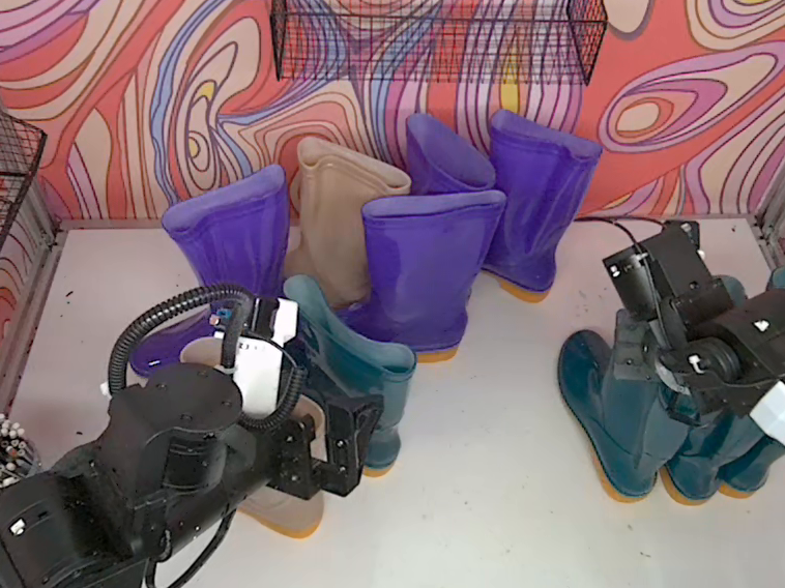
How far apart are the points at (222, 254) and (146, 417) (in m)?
0.501
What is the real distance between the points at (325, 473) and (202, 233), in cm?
42.3
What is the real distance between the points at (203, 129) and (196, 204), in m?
0.278
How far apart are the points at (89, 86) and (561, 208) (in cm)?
67.6
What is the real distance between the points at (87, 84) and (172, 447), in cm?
80.5
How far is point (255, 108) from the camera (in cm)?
110.4
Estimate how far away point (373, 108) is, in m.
1.114
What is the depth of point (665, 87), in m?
1.083
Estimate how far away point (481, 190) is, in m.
0.897
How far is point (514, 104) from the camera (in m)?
1.110
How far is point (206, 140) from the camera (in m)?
1.149
